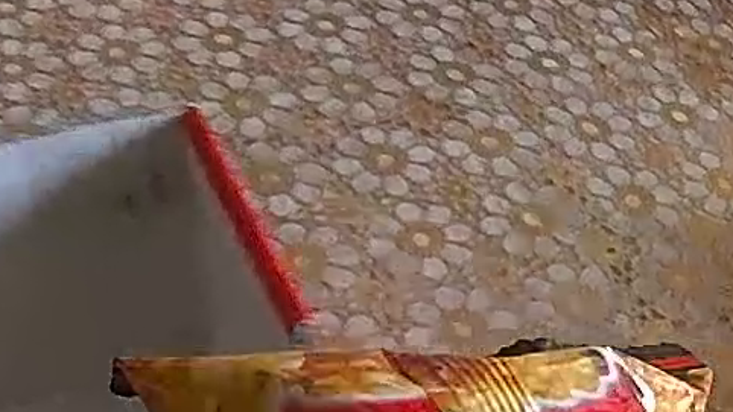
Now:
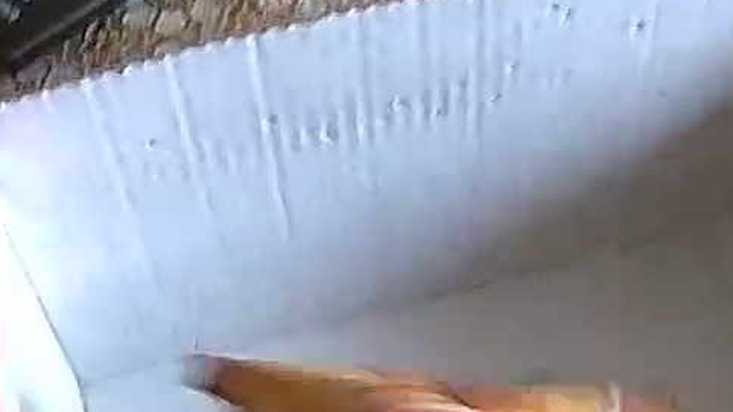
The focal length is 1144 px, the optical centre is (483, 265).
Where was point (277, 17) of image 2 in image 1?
out of view
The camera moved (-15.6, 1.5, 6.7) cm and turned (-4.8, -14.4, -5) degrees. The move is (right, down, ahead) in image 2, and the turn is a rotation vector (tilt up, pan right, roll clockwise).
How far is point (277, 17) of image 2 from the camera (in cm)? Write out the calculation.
In image 1: out of view, so can't triangulate
Estimated depth ≈ 38.7 cm
